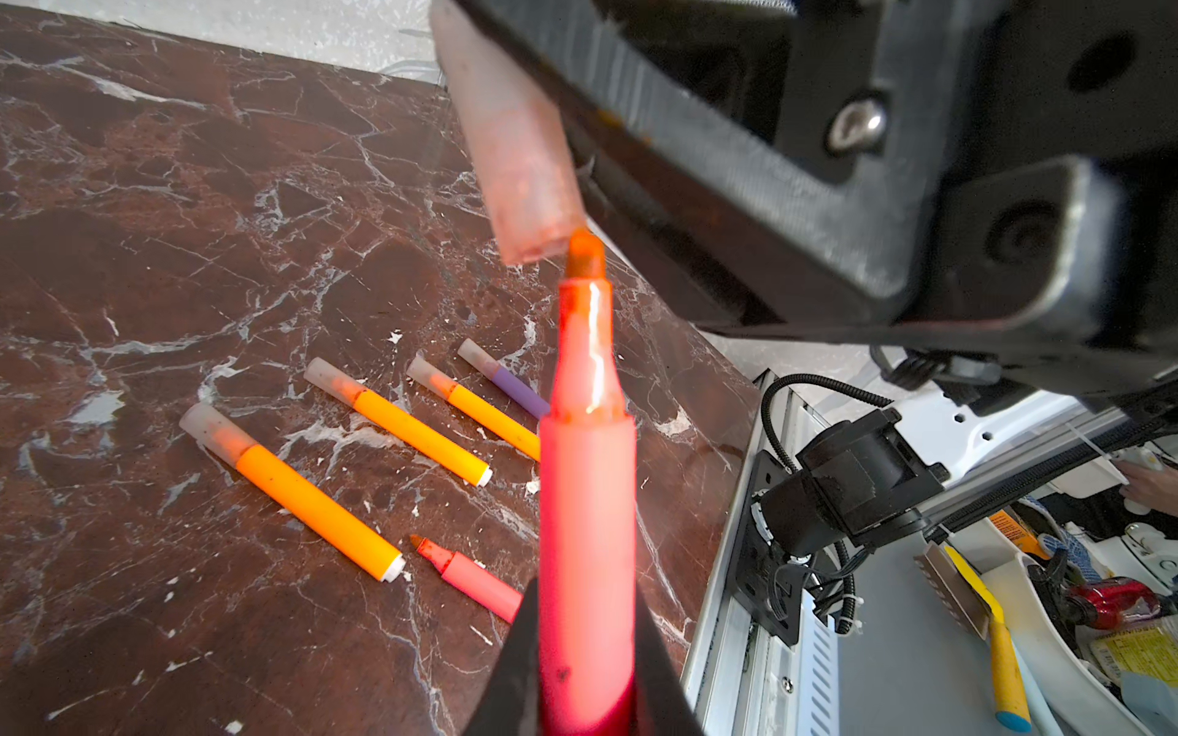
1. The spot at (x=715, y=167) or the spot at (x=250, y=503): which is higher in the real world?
It's the spot at (x=715, y=167).
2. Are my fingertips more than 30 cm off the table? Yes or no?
no
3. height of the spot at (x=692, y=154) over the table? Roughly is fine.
Its height is 25 cm.
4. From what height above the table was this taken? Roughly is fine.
It's 26 cm up.
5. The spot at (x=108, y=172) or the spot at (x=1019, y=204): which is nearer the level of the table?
The spot at (x=108, y=172) is lower.
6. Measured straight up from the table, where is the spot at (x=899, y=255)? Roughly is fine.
It's 25 cm up.
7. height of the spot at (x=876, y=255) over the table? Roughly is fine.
Its height is 25 cm.
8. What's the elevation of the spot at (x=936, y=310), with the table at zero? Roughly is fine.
It's 25 cm up.
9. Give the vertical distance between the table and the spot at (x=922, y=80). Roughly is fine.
Its height is 27 cm.
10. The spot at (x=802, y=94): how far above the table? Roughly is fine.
Its height is 26 cm.
